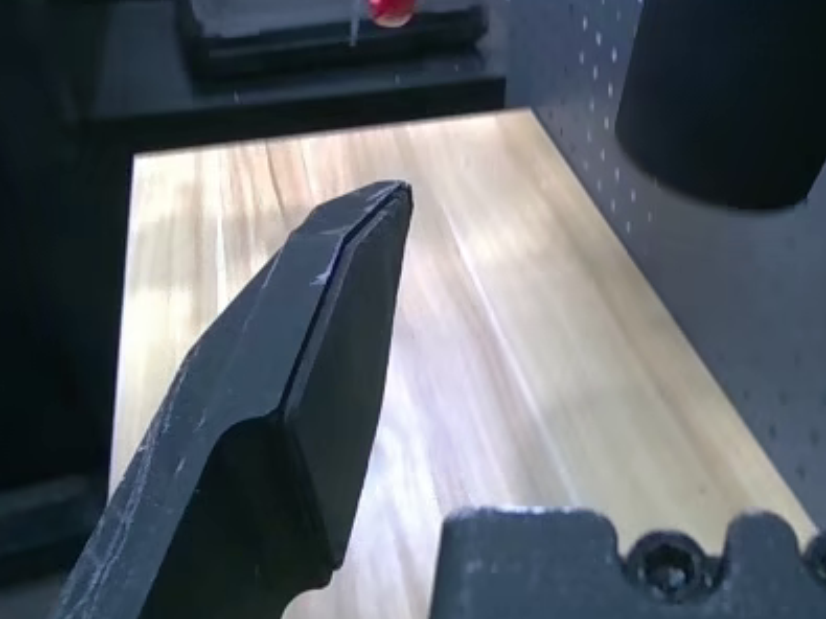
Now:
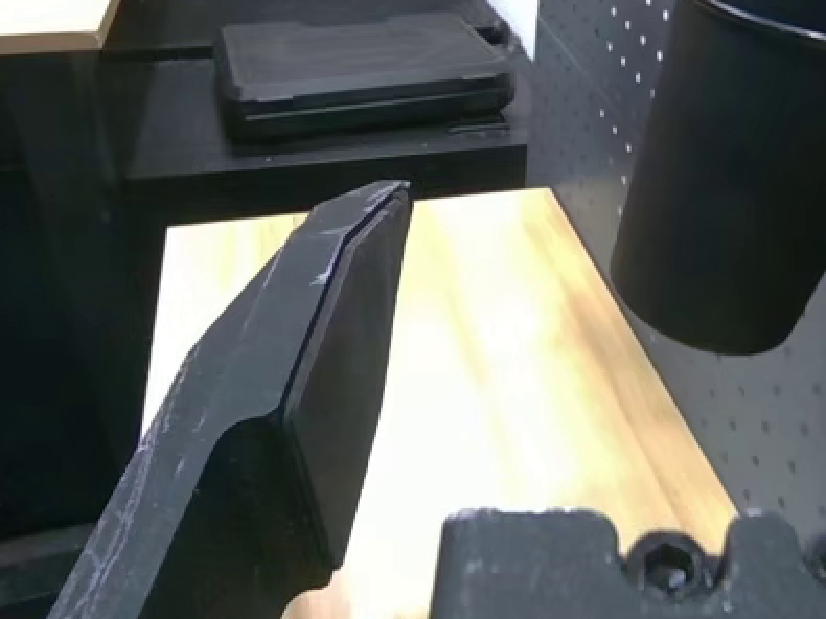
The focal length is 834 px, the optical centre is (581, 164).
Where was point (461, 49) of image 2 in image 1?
out of view
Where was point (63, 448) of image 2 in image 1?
[38, 400]
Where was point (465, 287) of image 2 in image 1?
[448, 207]
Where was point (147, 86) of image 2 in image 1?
[104, 27]
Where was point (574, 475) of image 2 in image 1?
[570, 384]
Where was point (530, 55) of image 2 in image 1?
out of view
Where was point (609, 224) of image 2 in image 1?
[595, 138]
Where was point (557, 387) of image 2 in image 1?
[548, 301]
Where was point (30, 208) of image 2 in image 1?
out of view
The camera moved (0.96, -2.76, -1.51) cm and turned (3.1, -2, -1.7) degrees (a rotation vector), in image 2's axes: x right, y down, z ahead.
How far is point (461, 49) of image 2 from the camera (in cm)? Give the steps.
In image 1: out of view, so can't triangulate
Estimated depth: about 105.4 cm
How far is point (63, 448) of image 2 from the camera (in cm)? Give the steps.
In image 1: (38, 400)
Lens distortion: small
Corrected for the turn = (38, 400) rotated by (-3.1, 2, 1.7) degrees = (63, 428)
Parallax in y = 428 - 448 = -20 px
Pixels from centre = 428 - 164 = 264 px
Depth = (focal length * move down - pixels from centre * move ahead) / parallax = (834 * (-2.76) - 264 * (-1.51)) / (-20) = (-2301.84 - (-398.64)) / (-20) = -1903.2 / (-20) = 95.2 cm
